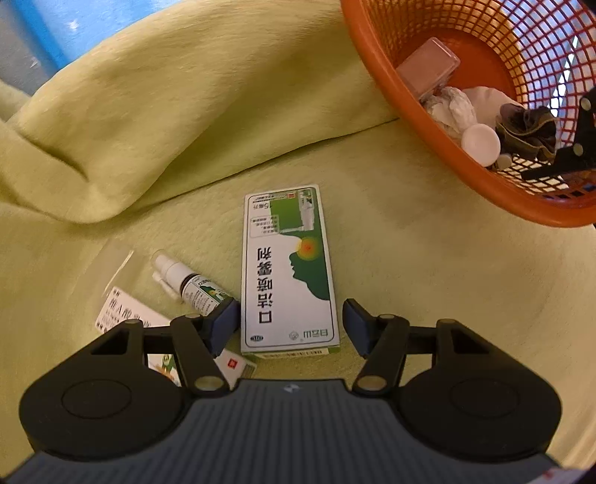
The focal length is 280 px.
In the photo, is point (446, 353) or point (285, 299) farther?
point (285, 299)

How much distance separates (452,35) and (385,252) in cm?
23.9

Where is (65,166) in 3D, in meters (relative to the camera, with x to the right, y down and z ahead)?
(-0.221, -0.074, 0.196)

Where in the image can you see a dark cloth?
[528, 126]

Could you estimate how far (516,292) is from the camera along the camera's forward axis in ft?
0.48

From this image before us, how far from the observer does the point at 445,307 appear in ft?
0.51

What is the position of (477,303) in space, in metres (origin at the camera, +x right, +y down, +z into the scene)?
(0.121, 0.040, 0.152)

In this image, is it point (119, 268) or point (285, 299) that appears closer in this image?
point (285, 299)

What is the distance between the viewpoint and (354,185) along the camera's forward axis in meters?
0.22

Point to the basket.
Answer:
[428,123]

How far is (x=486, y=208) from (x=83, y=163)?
0.36 metres

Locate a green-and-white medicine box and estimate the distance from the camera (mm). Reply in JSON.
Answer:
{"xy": [288, 268], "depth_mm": 150}

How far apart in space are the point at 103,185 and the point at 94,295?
0.10 m

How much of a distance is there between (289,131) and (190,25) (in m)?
0.13

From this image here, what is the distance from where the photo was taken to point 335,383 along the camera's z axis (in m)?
0.06

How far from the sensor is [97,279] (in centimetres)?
21.8

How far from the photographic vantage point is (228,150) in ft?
0.77

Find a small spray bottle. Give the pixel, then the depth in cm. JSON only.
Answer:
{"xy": [194, 288], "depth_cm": 17.5}

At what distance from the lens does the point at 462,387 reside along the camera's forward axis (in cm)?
5.3

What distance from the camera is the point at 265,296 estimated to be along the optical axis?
14.3cm

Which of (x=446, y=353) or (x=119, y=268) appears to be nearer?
(x=446, y=353)
